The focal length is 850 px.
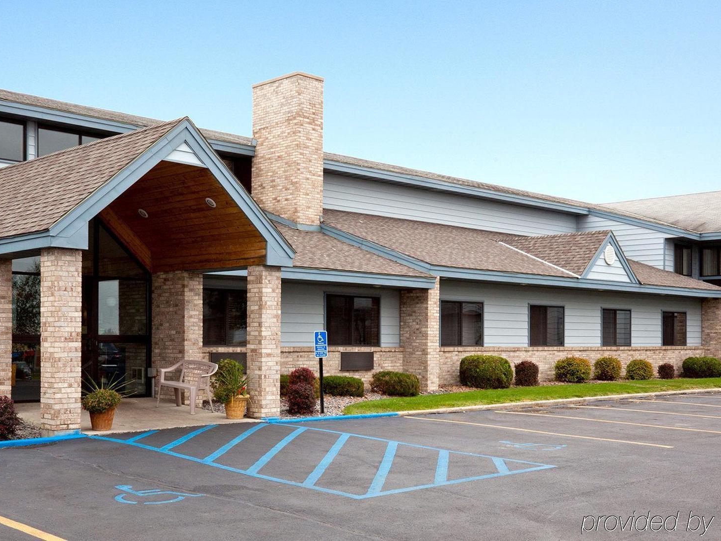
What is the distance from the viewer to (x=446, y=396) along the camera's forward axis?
20.9 metres

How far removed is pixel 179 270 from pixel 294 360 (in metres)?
4.35

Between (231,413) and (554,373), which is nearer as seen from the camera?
(231,413)

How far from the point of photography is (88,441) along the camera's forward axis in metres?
13.0

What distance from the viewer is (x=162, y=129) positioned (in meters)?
14.2

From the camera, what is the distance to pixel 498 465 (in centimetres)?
1180

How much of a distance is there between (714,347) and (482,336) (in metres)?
13.2

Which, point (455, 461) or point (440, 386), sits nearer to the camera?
point (455, 461)

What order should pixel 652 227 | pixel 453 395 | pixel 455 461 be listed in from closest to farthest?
pixel 455 461 → pixel 453 395 → pixel 652 227

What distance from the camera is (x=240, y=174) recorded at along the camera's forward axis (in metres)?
25.0

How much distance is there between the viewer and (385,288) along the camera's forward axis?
23.6m

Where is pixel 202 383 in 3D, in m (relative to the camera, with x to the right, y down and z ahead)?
(-3.31, 2.36, 17.71)

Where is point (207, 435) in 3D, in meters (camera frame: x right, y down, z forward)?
(-2.56, 2.75, 14.08)

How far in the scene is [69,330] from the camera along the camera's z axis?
13.3 meters

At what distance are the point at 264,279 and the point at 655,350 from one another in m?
21.0

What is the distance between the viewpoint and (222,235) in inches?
663

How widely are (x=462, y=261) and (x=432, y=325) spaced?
7.89 feet

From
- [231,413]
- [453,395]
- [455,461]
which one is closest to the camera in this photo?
[455,461]

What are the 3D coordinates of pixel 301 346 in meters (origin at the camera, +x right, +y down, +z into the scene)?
(-1.50, 1.95, 21.70)

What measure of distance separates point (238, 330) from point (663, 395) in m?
12.7

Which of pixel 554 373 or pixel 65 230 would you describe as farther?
pixel 554 373

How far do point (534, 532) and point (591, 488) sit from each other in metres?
2.39

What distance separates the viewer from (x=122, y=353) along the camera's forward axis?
19.1 m
